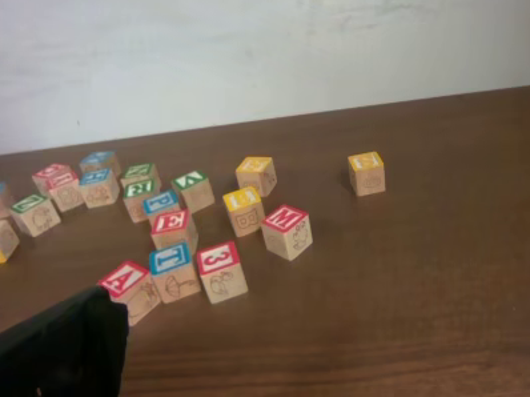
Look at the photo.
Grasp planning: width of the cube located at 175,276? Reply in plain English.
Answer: The cube located at 175,276 has a width of 30mm.
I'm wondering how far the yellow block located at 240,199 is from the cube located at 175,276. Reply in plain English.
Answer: Between the cube located at 175,276 and the yellow block located at 240,199, the distance is 96mm.
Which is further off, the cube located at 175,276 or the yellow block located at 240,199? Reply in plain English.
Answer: Seen from the camera, of the cube located at 175,276 and the yellow block located at 240,199 the further one is the yellow block.
